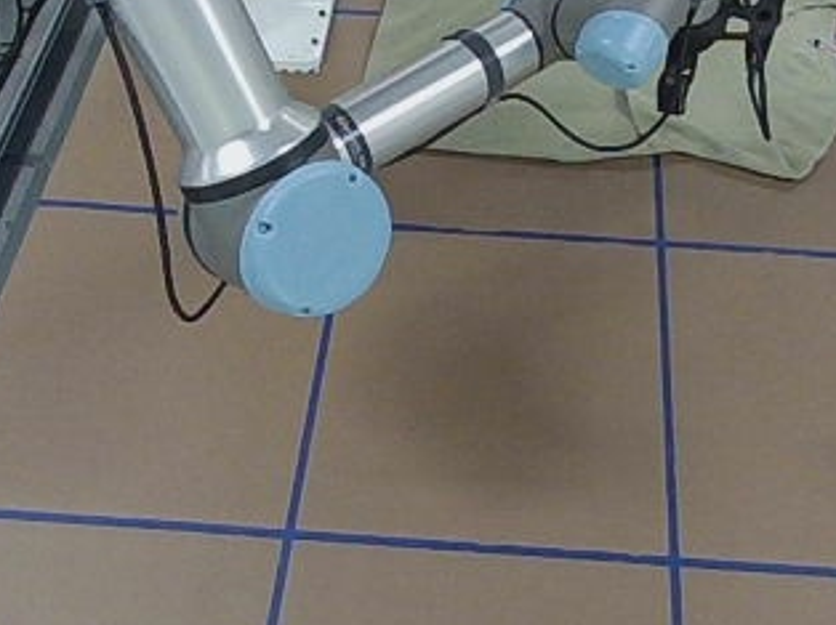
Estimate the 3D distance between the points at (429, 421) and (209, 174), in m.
0.493
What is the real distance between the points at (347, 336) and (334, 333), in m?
0.016
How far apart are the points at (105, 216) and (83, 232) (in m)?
0.034
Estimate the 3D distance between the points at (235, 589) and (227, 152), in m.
0.514
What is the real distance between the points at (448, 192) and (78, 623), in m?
0.649
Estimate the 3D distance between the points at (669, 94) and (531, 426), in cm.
40.3
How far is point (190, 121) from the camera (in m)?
0.677
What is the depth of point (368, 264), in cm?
73.2
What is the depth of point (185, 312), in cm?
117.0
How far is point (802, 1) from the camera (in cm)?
148.8
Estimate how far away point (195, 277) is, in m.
1.201
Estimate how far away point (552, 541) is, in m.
1.016
